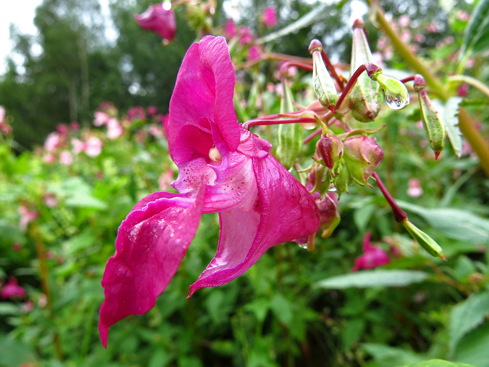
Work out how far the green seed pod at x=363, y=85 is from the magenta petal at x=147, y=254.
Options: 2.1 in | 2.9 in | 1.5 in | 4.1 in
1.5 in

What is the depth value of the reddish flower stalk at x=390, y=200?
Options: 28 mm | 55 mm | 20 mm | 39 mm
55 mm

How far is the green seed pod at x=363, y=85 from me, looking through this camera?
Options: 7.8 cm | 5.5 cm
5.5 cm

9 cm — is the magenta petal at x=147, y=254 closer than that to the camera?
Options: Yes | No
Yes

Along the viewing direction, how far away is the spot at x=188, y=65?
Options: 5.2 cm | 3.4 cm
5.2 cm

